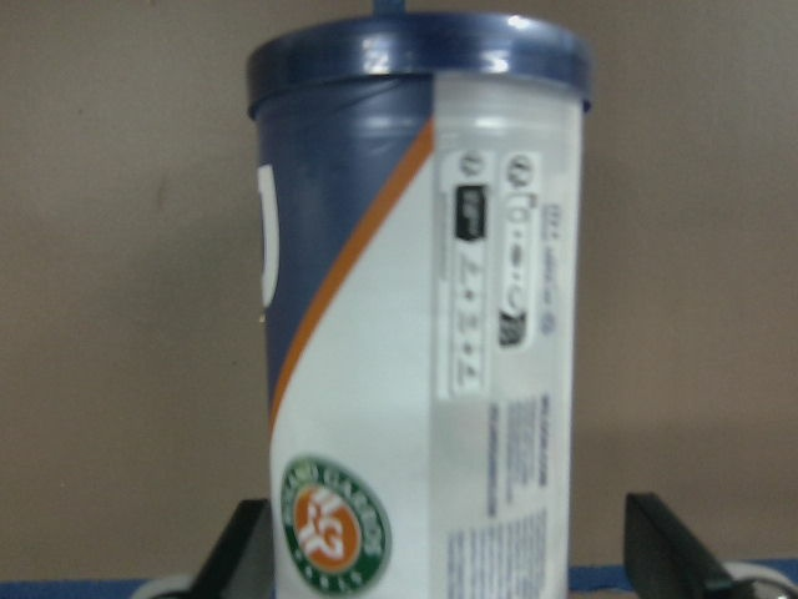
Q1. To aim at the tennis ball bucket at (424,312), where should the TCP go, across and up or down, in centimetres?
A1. left by 0.7 cm and up by 6.1 cm

